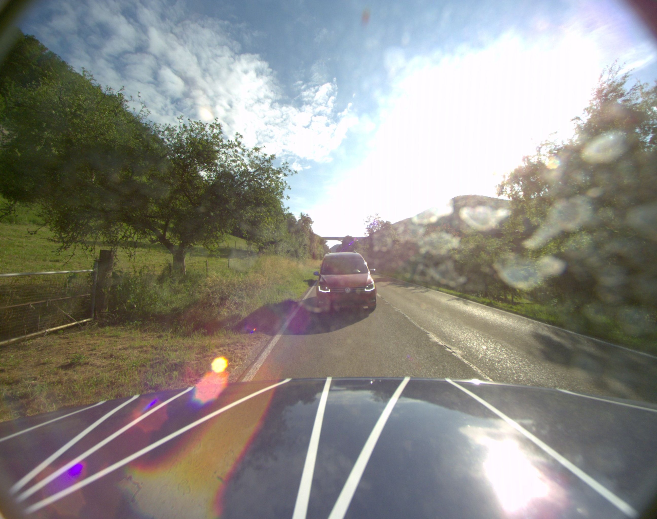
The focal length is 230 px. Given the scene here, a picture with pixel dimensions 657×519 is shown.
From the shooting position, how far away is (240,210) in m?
8.90

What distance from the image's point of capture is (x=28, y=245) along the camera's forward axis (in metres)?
13.2

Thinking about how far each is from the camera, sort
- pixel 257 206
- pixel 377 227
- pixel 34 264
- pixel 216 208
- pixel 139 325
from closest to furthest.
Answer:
pixel 139 325 < pixel 216 208 < pixel 257 206 < pixel 34 264 < pixel 377 227

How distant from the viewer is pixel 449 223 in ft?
66.6

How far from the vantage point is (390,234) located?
188ft

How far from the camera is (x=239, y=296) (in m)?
7.37

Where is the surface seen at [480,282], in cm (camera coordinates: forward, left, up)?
(1298, -846, -115)

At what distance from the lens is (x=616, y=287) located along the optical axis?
7448 millimetres

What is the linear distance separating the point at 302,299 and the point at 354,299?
4.25m

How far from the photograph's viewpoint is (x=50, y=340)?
14.7 feet

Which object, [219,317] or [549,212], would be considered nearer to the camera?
[219,317]

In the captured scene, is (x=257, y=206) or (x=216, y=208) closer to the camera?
(x=216, y=208)

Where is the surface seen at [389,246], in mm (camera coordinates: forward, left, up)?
(31878, -8289, 2155)

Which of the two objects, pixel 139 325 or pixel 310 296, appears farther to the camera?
pixel 310 296

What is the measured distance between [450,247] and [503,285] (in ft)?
14.1

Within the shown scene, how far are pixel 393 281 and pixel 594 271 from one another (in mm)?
9733

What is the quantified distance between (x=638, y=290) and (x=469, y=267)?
6.62 meters

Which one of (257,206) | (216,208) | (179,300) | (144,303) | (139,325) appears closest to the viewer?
(139,325)

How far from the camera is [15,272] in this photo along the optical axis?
9.21m

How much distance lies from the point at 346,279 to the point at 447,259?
13.7 metres

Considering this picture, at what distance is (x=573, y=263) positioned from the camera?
8.70 m

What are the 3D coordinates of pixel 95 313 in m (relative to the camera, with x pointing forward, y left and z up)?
(5.14, 5.23, -1.15)

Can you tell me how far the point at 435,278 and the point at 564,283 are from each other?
8546 millimetres
